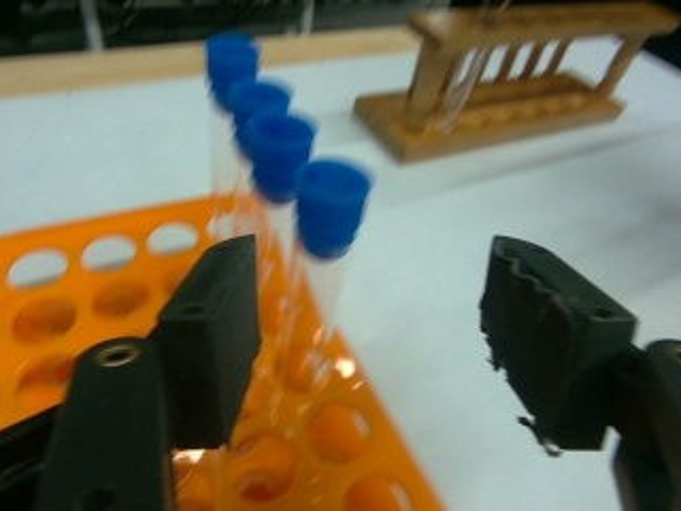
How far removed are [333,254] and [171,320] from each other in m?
0.042

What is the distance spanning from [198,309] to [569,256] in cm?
26.0

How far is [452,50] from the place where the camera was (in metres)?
0.260

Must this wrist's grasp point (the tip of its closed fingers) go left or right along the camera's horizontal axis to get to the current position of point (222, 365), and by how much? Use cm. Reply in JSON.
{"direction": "left", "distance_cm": 2.6}

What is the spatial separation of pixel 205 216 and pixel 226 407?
0.387 ft

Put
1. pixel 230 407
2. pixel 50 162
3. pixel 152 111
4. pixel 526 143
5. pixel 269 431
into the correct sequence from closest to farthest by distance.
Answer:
pixel 230 407
pixel 269 431
pixel 50 162
pixel 152 111
pixel 526 143

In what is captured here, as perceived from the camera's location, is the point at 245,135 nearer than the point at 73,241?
Yes

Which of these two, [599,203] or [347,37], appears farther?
[347,37]

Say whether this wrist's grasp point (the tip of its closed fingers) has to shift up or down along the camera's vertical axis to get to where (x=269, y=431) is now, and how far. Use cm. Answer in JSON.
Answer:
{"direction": "down", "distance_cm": 4.2}

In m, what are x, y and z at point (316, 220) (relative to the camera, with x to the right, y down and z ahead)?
(-0.005, -0.007, 0.096)

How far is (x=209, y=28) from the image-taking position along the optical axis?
73.09 inches

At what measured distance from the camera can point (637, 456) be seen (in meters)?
0.066

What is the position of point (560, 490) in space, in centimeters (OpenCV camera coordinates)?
(8.6, 9.2, 18.0)

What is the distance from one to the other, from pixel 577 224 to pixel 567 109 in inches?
5.28

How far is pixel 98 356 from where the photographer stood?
66 millimetres

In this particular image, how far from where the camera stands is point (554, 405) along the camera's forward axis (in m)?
0.075

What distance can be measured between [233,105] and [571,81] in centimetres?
40.3

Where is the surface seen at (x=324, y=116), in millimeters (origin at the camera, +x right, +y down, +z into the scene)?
(-12, -103, 341)

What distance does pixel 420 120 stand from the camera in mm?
308

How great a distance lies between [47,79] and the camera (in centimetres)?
35.3

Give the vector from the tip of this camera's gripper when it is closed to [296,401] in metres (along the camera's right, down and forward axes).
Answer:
(-0.020, 0.036, 0.023)

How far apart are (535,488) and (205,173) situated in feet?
0.757

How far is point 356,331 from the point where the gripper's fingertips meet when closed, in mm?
106

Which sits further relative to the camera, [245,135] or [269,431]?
[269,431]

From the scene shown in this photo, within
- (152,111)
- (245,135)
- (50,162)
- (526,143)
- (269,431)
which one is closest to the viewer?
(245,135)

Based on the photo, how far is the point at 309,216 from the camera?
0.096 metres

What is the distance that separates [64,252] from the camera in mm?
159
